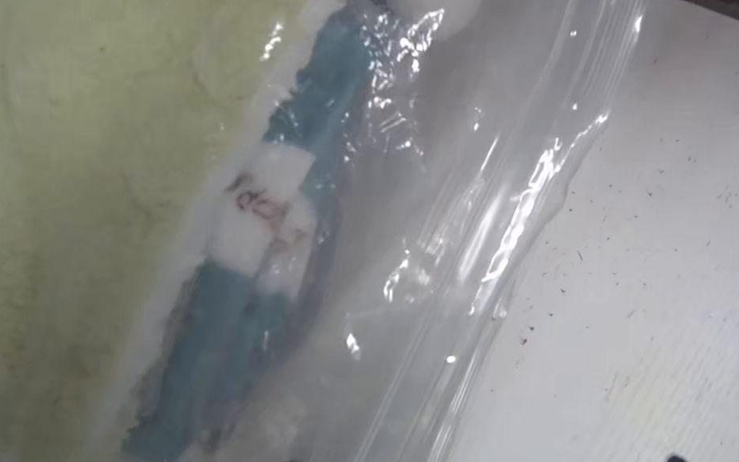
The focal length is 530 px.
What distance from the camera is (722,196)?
0.24 metres

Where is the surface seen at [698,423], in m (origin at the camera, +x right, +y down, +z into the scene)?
(0.148, 0.081, 0.224)

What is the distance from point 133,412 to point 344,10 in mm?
129

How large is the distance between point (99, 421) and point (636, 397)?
203 mm

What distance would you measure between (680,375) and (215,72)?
22.4 cm

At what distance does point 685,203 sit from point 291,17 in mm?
208

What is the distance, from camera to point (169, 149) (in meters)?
0.16

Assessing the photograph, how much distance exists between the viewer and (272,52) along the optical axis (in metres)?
0.16

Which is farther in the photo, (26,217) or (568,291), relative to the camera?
(568,291)

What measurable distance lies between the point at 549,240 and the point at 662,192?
64mm

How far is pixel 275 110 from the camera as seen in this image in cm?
16.8

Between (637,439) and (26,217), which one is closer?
(26,217)

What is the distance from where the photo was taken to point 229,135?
0.523 feet

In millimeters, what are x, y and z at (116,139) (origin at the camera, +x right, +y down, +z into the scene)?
(-66, -24, 161)

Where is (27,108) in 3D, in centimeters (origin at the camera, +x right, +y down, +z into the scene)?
(-9.0, -3.2, 16.5)

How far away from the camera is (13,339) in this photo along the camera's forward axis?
0.535 feet

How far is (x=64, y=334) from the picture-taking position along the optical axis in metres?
0.16

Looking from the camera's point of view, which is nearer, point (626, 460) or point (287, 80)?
point (287, 80)

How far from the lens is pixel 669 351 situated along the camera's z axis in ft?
0.76

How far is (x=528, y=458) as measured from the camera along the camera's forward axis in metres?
0.23
